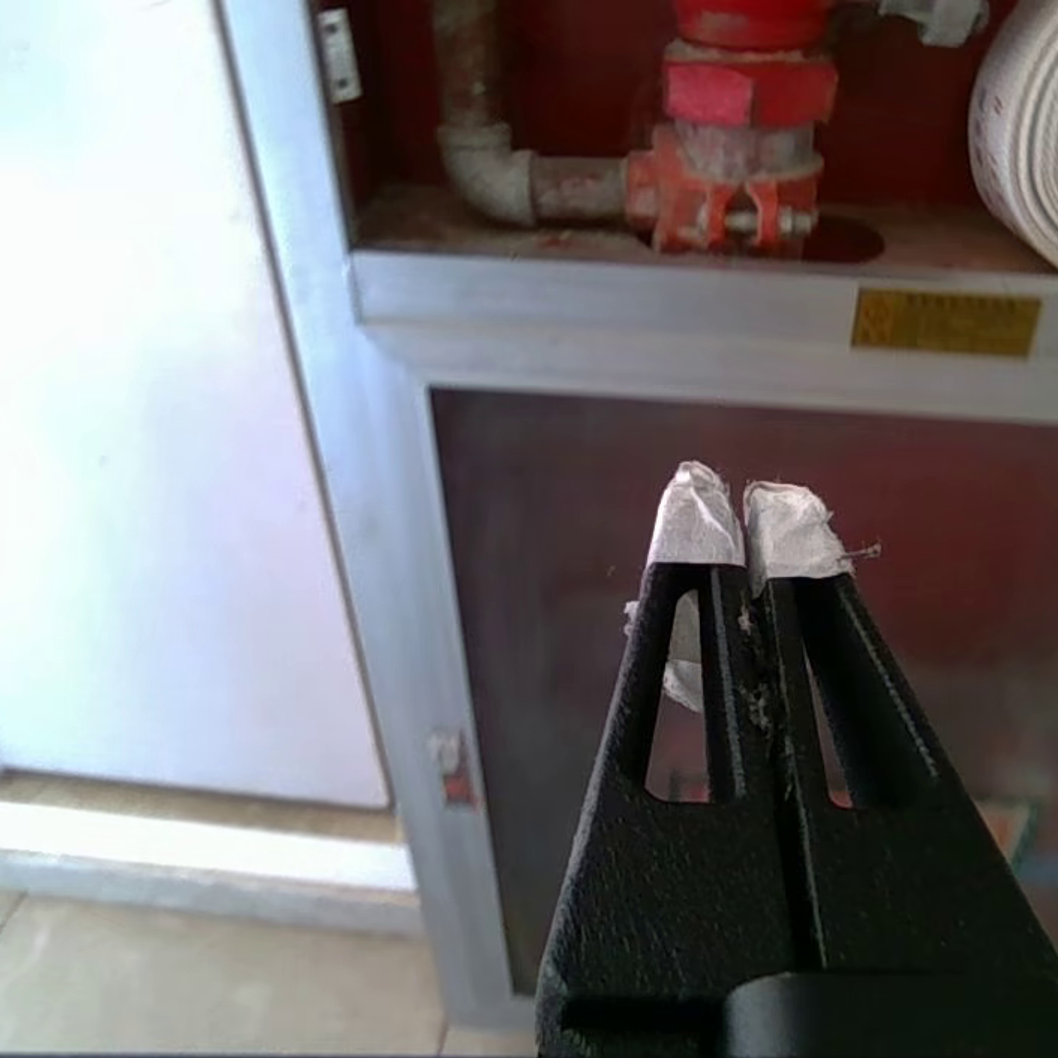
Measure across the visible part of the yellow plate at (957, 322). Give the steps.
Physical size ≈ 9.3 cm
Edges: (852, 315), (1038, 328)
Size in the image = √((1038 - 852)² + (328 - 315)²) = 186 px
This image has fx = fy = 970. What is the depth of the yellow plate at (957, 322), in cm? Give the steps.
Distance from the camera = focal length × physical size / size in the image = 970 × 9.3 / 186 = 48.5 cm
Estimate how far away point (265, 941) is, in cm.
124.2
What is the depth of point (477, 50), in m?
0.514
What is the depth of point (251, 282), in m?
0.764
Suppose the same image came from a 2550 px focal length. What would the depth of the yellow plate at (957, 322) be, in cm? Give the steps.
Distance from the camera = focal length × physical size / size in the image = 2550 × 9.3 / 186 = 127.5 cm
